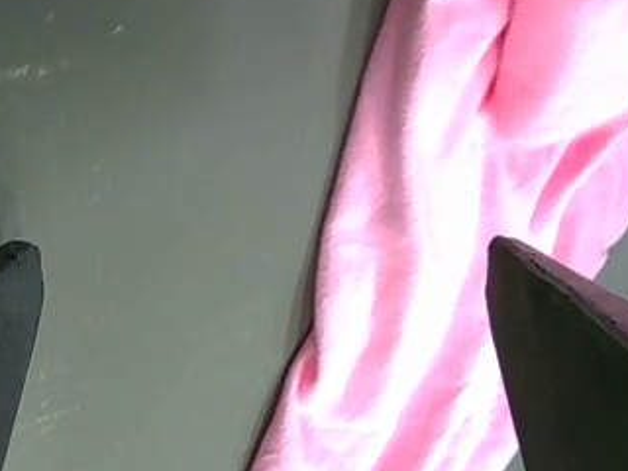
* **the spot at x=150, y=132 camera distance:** 0.161 m
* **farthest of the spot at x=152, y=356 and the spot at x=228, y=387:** the spot at x=228, y=387
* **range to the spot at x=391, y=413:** 0.291 m
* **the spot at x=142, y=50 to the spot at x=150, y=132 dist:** 0.020 m
